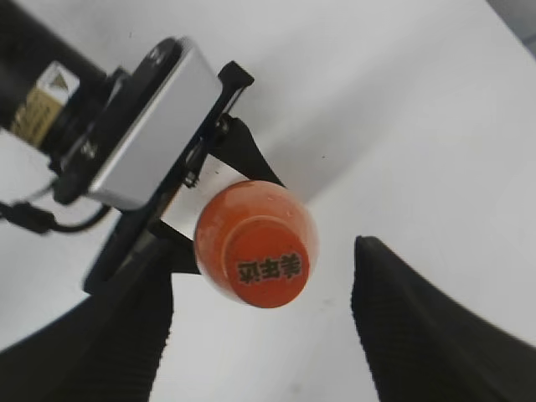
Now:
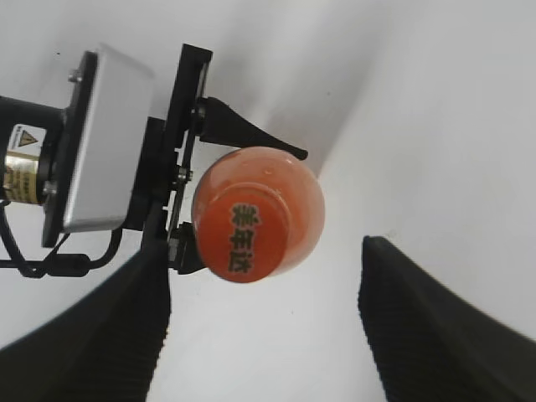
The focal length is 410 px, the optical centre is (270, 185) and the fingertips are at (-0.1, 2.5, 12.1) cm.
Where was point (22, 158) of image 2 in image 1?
[45, 99]
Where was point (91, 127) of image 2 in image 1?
[153, 112]
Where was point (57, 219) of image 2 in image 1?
[84, 180]
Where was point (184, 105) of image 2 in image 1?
[213, 115]
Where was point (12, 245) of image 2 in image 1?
out of view
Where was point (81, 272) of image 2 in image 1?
[41, 229]
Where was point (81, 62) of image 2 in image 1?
[165, 46]
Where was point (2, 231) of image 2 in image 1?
out of view
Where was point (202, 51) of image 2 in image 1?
[246, 76]
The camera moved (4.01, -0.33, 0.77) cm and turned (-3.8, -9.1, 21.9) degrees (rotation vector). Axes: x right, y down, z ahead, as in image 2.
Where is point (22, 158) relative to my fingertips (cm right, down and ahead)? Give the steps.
Match in image 1: (45, 99)
Lens distortion: small
Without the rotation = (45, 99) rotated by (3.8, 9.1, -21.9) degrees = (101, 151)
Parallax in x = 101 - 22 = 79 px
Pixels from centre = 101 - 270 = -169 px
Depth = (focal length × move right - pixels from centre × move ahead) / parallax = (410 × 4.01 - (-169) × 0.77) / 79 = (1644.1 - (-130.13)) / 79 = 1774.23 / 79 = 22.5 cm
Right of the camera ≈ -13.5 cm
Down from the camera ≈ -1.5 cm
Offset = (right, down, depth) - fingertips = (-13.5, -1.5, 22.5) - (-0.1, 2.5, 12.1) = (-13.4, -4.0, 10.4) cm
If I closed now, would that point be between the fingertips? no
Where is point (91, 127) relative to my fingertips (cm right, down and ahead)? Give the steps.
Match in image 1: (153, 112)
Lens distortion: small
Without the rotation = (153, 112) rotated by (3.8, 9.1, -21.9) degrees = (196, 123)
Parallax in x = 196 - 91 = 105 px
Pixels from centre = 196 - 270 = -74 px
Depth = (focal length × move right - pixels from centre × move ahead) / parallax = (410 × 4.01 - (-74) × 0.77) / 105 = (1644.1 - (-56.98)) / 105 = 1701.08 / 105 = 16.2 cm
Right of the camera = (x - centre x) × depth / focal length = (91 - 270) × 16.2 / 410 = -7.1 cm
Down from the camera = (y - centre y) × depth / focal length = (127 - 185) × 16.2 / 410 = -2.3 cm
Offset = (right, down, depth) - fingertips = (-7.1, -2.3, 16.2) - (-0.1, 2.5, 12.1) = (-7.0, -4.8, 4.1) cm
If I closed now, would that point be between the fingertips? no
